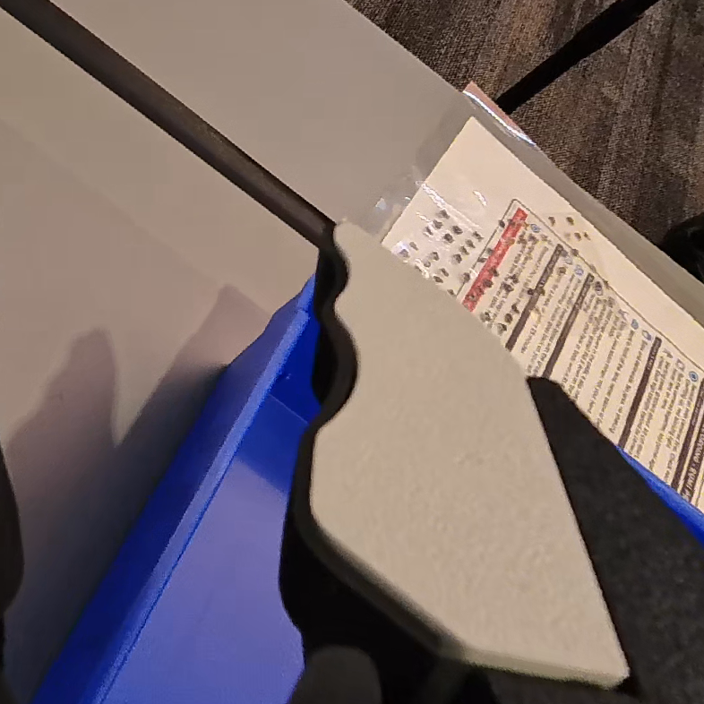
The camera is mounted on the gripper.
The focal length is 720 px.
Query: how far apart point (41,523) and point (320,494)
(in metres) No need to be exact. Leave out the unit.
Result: 0.23
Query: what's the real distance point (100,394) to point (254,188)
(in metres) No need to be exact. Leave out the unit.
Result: 0.14
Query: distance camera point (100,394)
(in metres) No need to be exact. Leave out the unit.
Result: 0.29
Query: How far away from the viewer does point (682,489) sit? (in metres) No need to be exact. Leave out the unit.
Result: 0.48
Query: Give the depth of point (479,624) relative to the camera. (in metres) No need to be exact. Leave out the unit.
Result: 0.07
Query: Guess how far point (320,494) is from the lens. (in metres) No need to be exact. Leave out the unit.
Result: 0.08
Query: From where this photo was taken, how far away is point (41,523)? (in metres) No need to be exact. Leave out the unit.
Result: 0.26
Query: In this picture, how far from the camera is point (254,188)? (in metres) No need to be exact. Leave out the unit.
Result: 0.37
